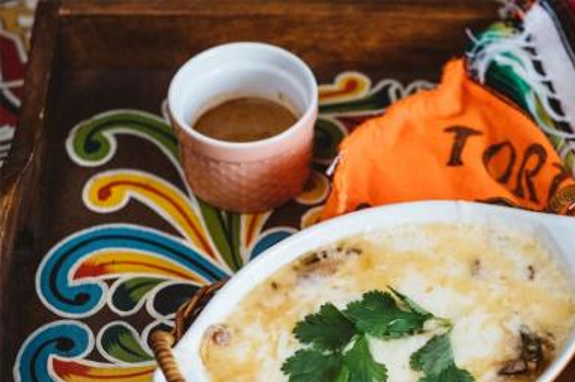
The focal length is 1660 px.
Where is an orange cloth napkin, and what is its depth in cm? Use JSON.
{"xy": [527, 178], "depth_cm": 85.2}
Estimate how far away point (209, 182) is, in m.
0.834
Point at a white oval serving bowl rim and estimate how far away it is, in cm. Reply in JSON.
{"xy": [343, 232], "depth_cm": 78.4}
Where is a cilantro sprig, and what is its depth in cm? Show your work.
Position in the image: (357, 358)
Edge pixels: (289, 357), (470, 373)
Size in pixels = √((470 − 289)² + (373 − 357)²) = 182 px
Actual size ≈ 8.2 cm
Depth = focal length × actual size ÷ size in pixels = 1660 × 8.2 ÷ 182 = 74.8 cm
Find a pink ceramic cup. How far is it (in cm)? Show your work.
Position in the image: (253, 158)
Edge pixels: (238, 42), (252, 211)
Size in pixels = √((252 − 238)² + (211 − 42)²) = 170 px
Actual size ≈ 8.5 cm
Depth = focal length × actual size ÷ size in pixels = 1660 × 8.5 ÷ 170 = 83.0 cm
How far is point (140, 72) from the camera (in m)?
0.900
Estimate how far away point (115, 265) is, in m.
0.834
